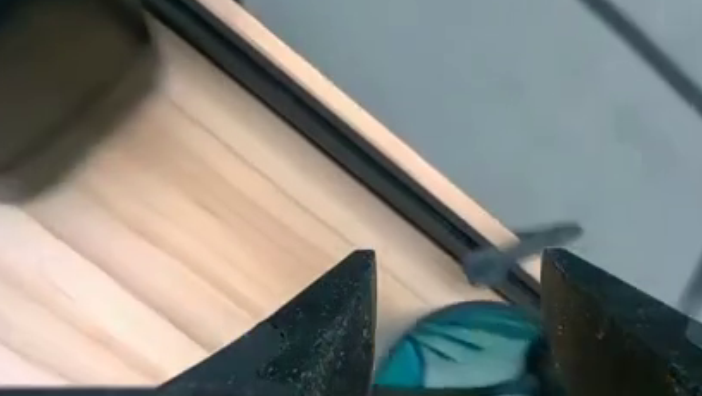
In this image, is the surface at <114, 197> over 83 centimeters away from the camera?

No

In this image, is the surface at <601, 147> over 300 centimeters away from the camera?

No

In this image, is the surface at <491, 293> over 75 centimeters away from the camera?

No

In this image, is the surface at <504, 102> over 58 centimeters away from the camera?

Yes

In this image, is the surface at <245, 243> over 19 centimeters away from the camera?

Yes

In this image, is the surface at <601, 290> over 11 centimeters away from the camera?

No

